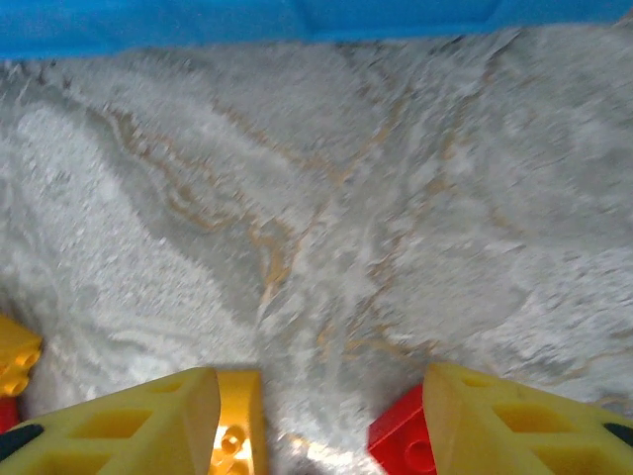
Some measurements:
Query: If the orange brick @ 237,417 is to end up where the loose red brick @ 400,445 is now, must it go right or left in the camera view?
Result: Right
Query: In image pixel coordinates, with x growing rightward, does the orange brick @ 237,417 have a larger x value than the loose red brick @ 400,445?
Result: No
